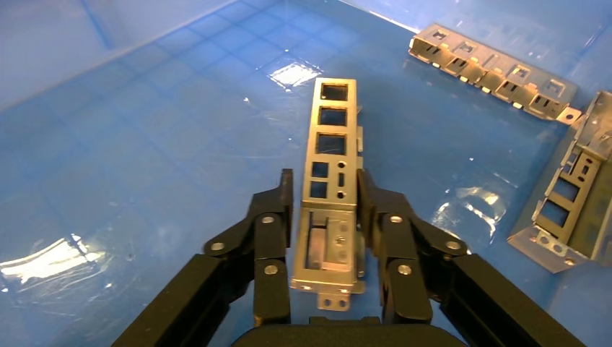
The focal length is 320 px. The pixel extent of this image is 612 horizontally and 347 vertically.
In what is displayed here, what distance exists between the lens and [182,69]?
0.242 m

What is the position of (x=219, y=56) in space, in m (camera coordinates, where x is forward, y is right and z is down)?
(0.252, -0.071, -0.097)

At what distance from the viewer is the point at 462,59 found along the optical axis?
0.773ft

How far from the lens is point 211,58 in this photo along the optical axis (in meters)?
0.250

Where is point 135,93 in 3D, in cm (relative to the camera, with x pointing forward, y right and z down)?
(22.7, -12.5, -6.1)

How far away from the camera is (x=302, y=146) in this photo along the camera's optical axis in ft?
0.674

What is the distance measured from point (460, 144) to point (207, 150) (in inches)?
6.57

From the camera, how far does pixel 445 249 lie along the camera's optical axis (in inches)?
4.15

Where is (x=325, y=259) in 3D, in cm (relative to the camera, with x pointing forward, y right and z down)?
(14.1, 0.8, 3.7)

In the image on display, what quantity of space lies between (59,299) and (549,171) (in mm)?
276

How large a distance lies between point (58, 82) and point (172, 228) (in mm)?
158

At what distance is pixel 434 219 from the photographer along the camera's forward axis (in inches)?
7.04

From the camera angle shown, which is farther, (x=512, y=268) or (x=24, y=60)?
(x=24, y=60)

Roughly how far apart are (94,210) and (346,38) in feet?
0.744

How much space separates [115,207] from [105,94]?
9.8cm

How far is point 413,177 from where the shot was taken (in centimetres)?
19.4

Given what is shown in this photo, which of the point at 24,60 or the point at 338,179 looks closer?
the point at 338,179

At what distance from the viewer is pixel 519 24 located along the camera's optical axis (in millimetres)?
222

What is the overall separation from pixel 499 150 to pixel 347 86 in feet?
0.357

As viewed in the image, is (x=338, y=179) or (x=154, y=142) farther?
(x=154, y=142)

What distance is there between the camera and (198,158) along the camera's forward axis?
198 millimetres
